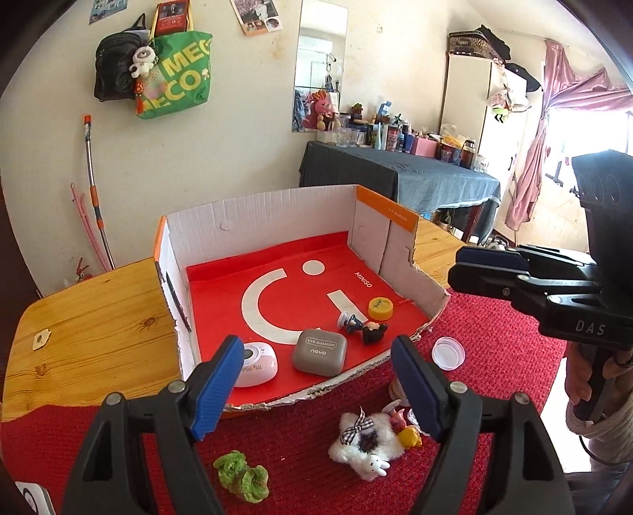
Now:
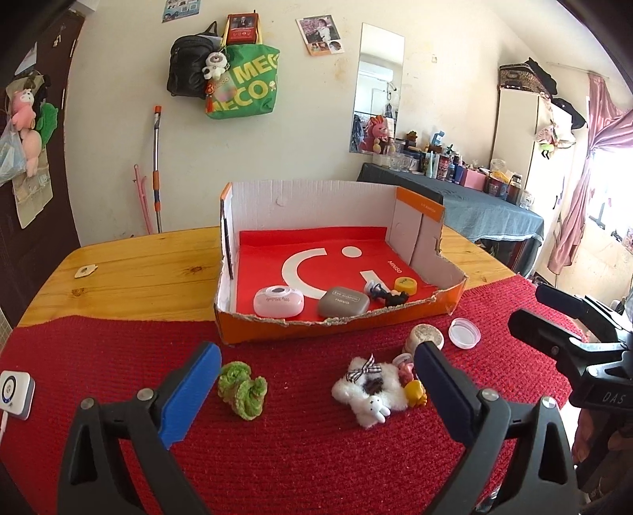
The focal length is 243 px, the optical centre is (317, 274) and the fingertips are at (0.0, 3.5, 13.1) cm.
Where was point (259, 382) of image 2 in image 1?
[259, 472]
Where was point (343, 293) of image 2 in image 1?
[317, 339]
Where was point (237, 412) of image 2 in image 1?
[246, 500]
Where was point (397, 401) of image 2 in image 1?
[394, 451]
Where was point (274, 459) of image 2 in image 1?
out of view
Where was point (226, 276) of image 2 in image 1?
[183, 333]
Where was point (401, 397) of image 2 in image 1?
[397, 447]
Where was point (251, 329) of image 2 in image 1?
[230, 414]
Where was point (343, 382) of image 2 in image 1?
[339, 446]
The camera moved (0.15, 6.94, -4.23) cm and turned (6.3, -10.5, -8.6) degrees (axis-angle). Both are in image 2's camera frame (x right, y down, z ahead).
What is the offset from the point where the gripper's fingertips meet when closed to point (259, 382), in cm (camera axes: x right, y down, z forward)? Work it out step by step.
In image 1: (259, 472)
Lens distortion: too large to triangulate
Depth: about 15.9 cm
Right of the camera: about -4.2 cm
Down from the camera: about 7.8 cm
Offset = (right, down, depth) - fingertips = (-4.2, 7.8, 15.9) - (0.0, 3.5, 13.1) = (-4.2, 4.3, 2.8) cm
Between the fingers? no
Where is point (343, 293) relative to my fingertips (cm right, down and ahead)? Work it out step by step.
In image 1: (317, 339)
Lens distortion: small
Without the rotation = (317, 339) rotated by (-6.3, 10.5, 8.6) degrees = (350, 372)
Parallax in y = 372 - 293 = 79 px
Pixels from centre = 372 - 274 = 98 px
Depth = (focal length * move down - pixels from centre * move ahead) / parallax = (243 * 6.94 - 98 * (-4.23)) / 79 = (1686.42 - (-414.54)) / 79 = 2100.96 / 79 = 26.6 cm
Right of the camera = (x - centre x) * depth / focal length = (343 - 317) * 26.6 / 243 = 2.8 cm
Down from the camera = (y - centre y) * depth / focal length = (293 - 274) * 26.6 / 243 = 2.1 cm
Offset = (right, down, depth) - fingertips = (2.8, 2.1, 26.6) - (0.0, 3.5, 13.1) = (2.8, -1.4, 13.5) cm
Between the fingers? no
